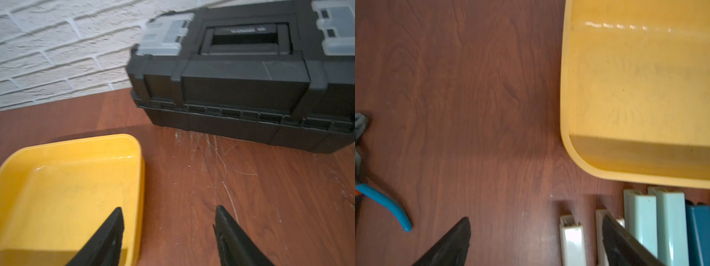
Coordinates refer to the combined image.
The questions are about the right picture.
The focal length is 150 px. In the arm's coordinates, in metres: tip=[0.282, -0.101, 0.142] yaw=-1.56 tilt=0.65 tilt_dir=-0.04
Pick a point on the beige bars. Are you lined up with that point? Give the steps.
Beige bars: at (572, 232)
Spot straight below the gripper: (535, 186)
Error right in the picture: about 0.042 m
Error up in the picture: about -0.043 m
Picture right, in the arm's axes = (cos(yaw), sin(yaw)) = (cos(-1.56), sin(-1.56)) = (0.011, -1.000)
Picture up, in the arm's axes = (-sin(yaw), cos(yaw)) = (1.000, 0.011)
Move = error right * picture right + error up * picture up = 0.042 * (0.011, -1.000) + (-0.043) * (1.000, 0.011) = (-0.043, -0.042) m
New position = tip + move = (0.282, -0.101) + (-0.043, -0.042) = (0.239, -0.143) m
Length of the move = sqrt((-0.043)^2 + (-0.042)^2) = 0.060 m
Lined up (within 0.02 m)? 0.060 >= 0.02, so no
